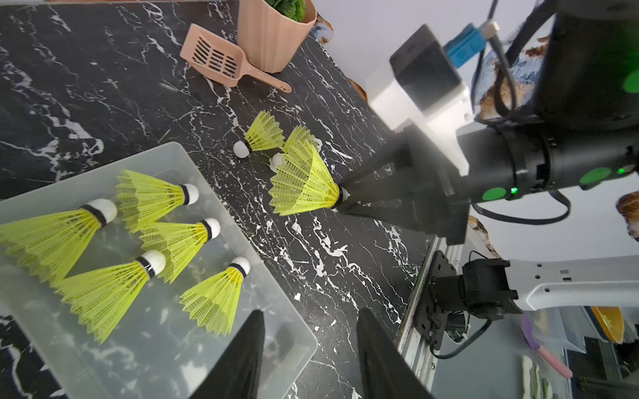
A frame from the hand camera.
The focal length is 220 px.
Report fingertip-to-pinched shuttlecock seen at x=47, y=241 range.
Roughly 242 mm.
